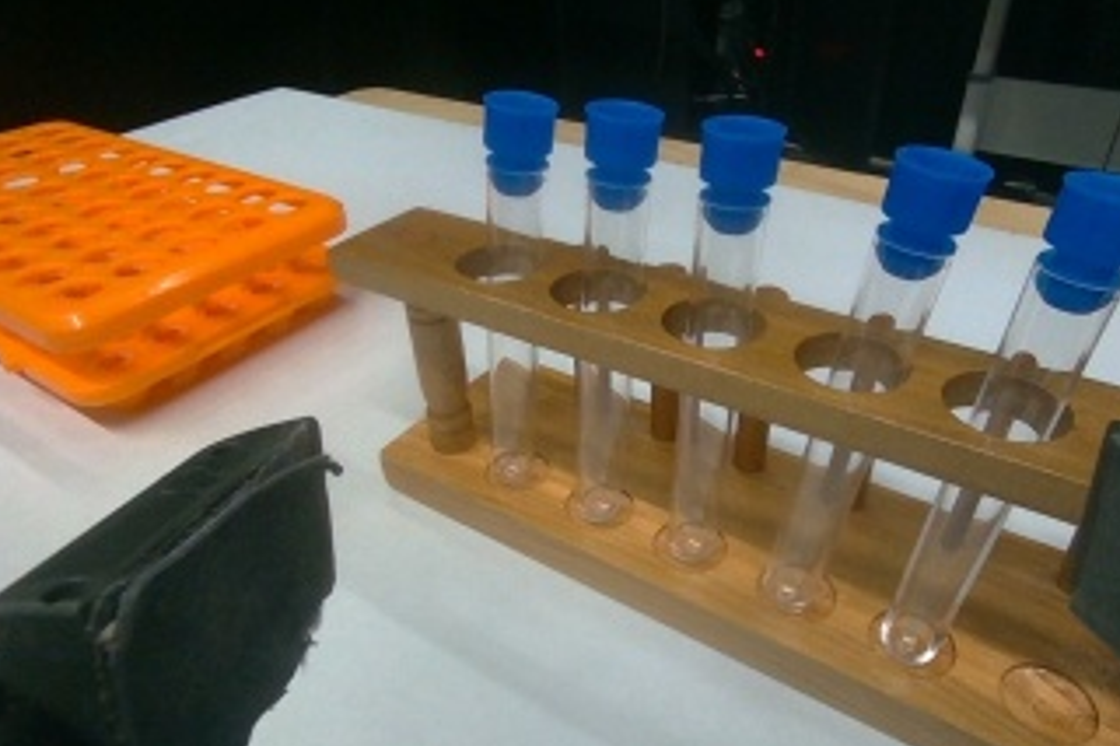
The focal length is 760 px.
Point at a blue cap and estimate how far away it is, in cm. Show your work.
Location: (516, 110)
Edges: (519, 92), (519, 194)
Size in pixels = 194 - 92 = 102 px
Physical size ≈ 2.2 cm
Distance = focal length · physical size / size in pixels = 760 · 2.2 / 102 = 16.4 cm
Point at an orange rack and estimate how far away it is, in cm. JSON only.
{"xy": [106, 257], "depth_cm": 29.4}
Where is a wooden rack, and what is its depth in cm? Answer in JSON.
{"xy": [1027, 716], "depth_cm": 16.6}
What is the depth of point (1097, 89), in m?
1.44
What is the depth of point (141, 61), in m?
1.15
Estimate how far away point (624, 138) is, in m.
0.15
